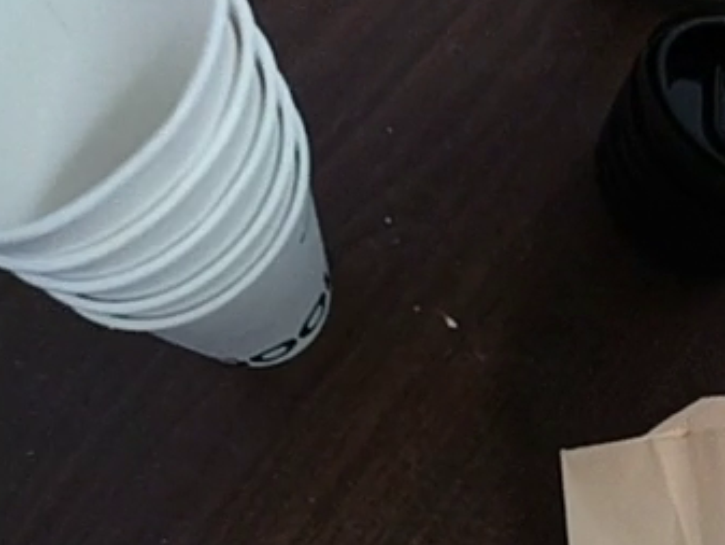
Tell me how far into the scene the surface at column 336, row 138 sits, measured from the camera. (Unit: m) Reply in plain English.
It's about 0.331 m away.
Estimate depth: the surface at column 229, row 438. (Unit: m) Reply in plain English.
It's about 0.291 m away.
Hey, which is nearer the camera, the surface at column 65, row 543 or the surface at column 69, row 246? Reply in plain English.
Looks like the surface at column 69, row 246.
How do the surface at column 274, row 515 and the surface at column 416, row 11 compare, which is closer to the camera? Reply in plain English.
Pretty sure it's the surface at column 274, row 515.
